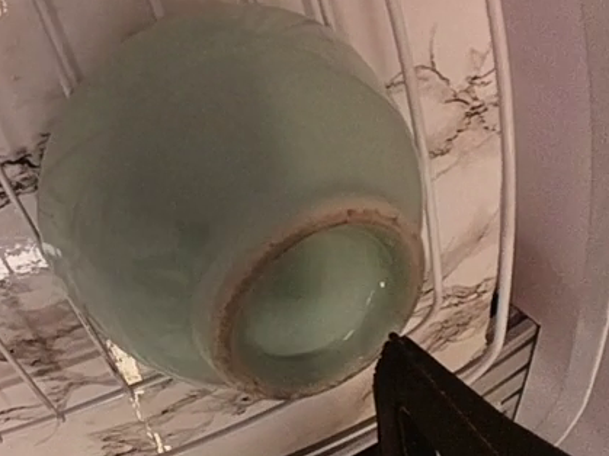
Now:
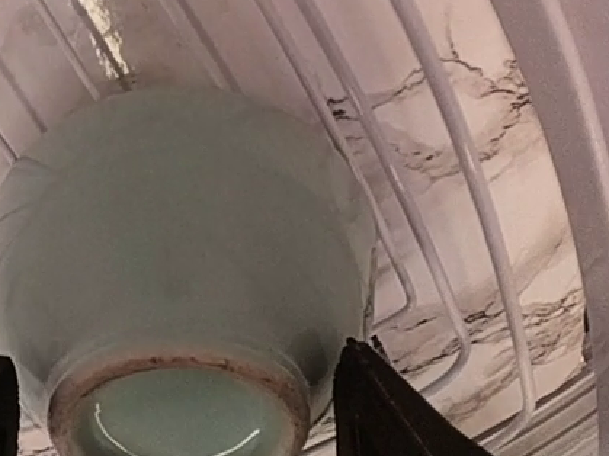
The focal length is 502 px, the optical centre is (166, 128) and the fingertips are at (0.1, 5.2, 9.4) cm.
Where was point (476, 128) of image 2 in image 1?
[435, 128]
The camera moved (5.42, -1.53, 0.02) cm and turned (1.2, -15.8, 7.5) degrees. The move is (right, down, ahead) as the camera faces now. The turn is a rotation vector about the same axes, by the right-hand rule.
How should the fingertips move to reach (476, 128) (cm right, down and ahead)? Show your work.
Match in image 1: (435, 128)
Lens distortion: large, but it has little effect on this depth
With the camera's turn undone = (435, 128) rotated by (-1.2, 15.8, -7.5) degrees = (647, 86)
Shift in x = 647 - 476 = 171 px
Pixels from centre = 647 - 166 = 481 px
Depth = (focal length * move right - pixels from centre * move ahead) / shift = (502 * 5.42 - 481 * 0.02) / 171 = (2720.84 - 9.62) / 171 = 2711.22 / 171 = 15.9 cm
Right of the camera ≈ 11.3 cm
Down from the camera ≈ 0.0 cm
From the fingertips = (right, down, depth) - fingertips = (11.3, 0.0, 15.9) - (0.1, 5.2, 9.4) = (11.2, -5.2, 6.5) cm
Would closing now pinch that exact spot? no
